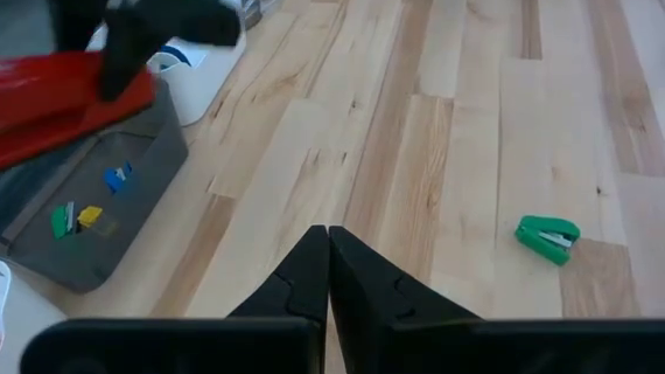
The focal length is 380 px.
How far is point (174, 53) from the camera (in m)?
0.446
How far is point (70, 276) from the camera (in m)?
0.301
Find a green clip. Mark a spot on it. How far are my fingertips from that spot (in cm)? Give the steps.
Where the fingertips would meet: pixel (329, 241), depth ~ 11.0 cm
Green clip: pixel (546, 234), depth ~ 28.0 cm
Ahead = object depth - fingertip depth = 28.0 - 11.0 = 17.0 cm
Right of the fingertips ~ 17.8 cm
Down from the fingertips ~ 2.5 cm
Distance = sqrt(ahead**2 + right**2 + down**2) = sqrt(17.0**2 + 17.8**2 + 2.5**2) = 24.7 cm
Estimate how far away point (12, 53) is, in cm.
244.3
